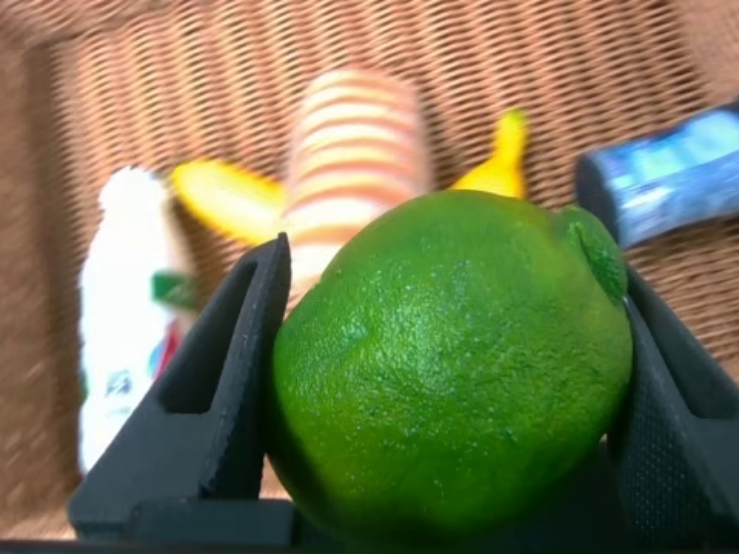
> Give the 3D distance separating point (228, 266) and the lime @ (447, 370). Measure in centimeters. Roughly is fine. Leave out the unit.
22
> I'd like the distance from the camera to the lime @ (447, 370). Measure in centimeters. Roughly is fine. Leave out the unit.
8
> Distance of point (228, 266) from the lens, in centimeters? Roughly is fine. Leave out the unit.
28
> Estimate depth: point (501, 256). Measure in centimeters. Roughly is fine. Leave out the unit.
8
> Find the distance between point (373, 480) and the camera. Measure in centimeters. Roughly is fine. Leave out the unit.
8
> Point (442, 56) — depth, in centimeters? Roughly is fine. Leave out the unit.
28
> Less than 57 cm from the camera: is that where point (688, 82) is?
yes
